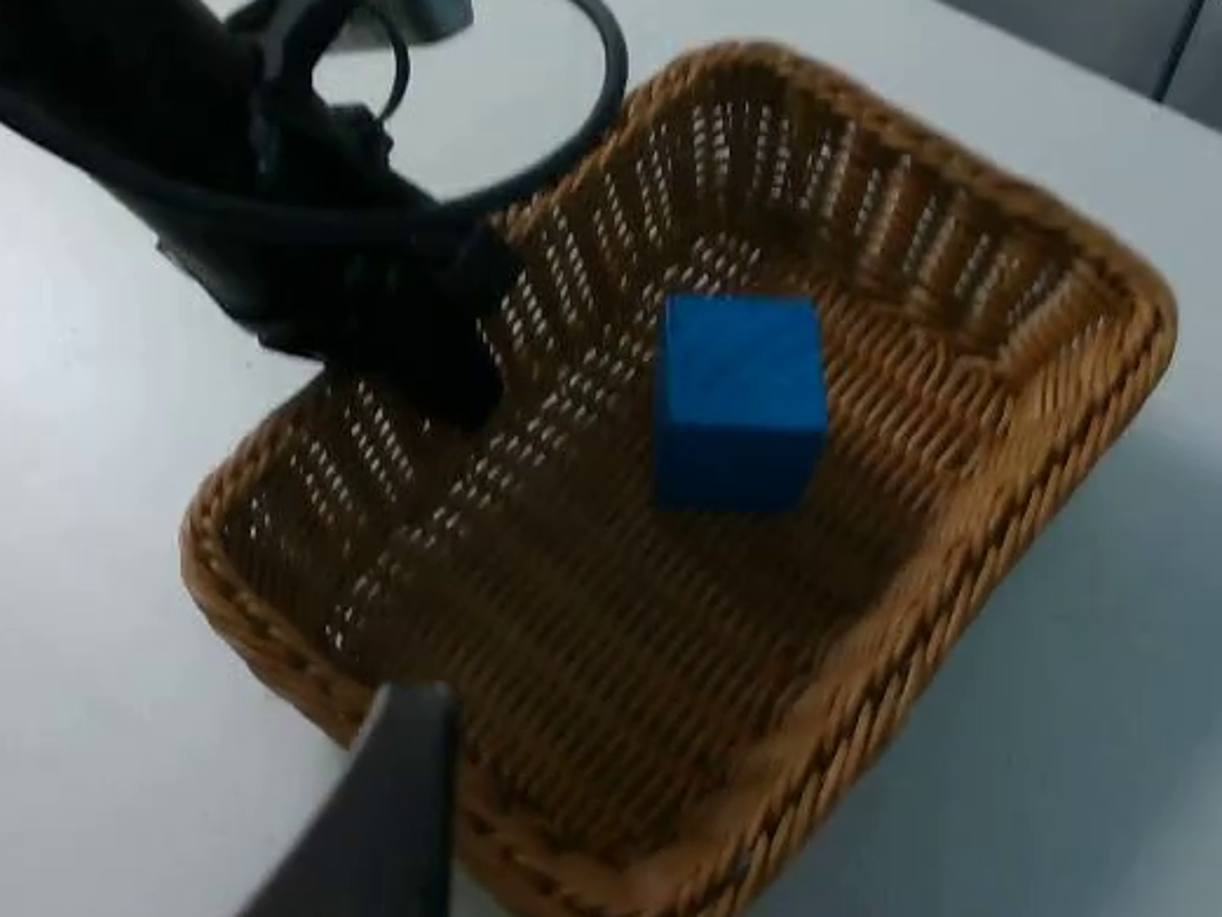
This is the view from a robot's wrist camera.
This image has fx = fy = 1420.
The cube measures 57 millimetres across.
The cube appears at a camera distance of 477 millimetres.
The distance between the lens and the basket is 428 millimetres.
